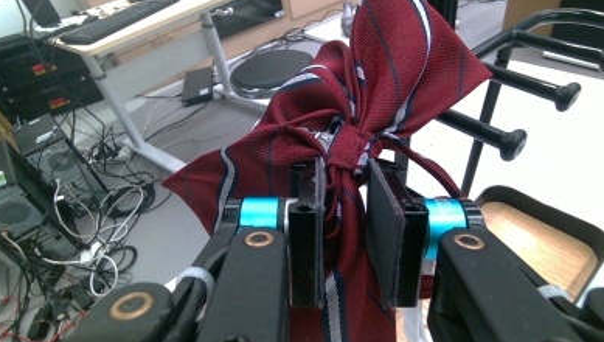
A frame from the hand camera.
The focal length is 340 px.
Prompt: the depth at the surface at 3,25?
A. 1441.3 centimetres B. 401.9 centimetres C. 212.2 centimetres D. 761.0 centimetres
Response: C. 212.2 centimetres

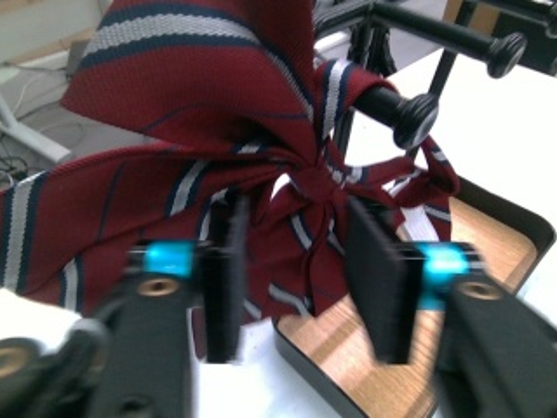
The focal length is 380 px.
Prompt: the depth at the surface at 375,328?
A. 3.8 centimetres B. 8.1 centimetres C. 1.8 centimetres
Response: B. 8.1 centimetres

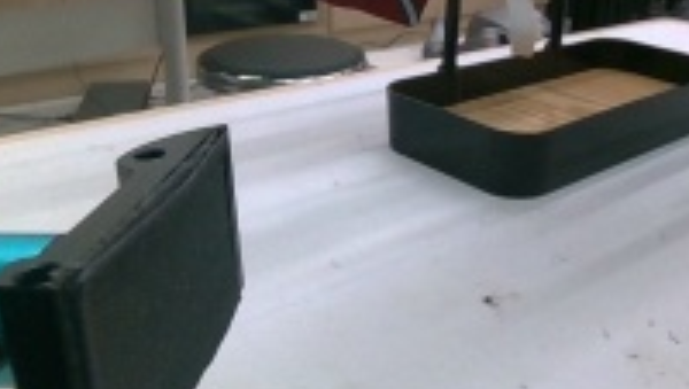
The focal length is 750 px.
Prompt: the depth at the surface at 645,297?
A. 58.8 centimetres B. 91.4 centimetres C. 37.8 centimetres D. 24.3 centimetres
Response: D. 24.3 centimetres

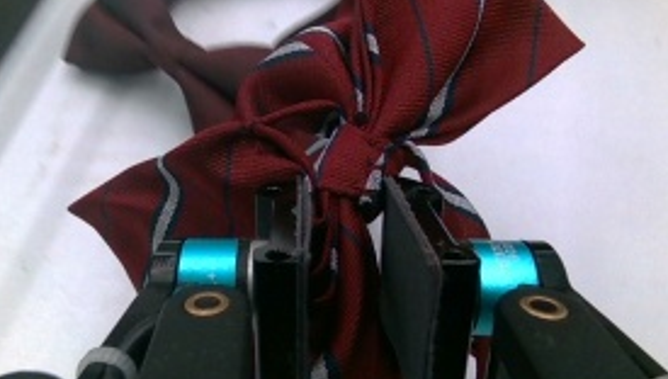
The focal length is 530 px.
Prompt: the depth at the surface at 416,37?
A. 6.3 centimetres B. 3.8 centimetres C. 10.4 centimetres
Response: C. 10.4 centimetres

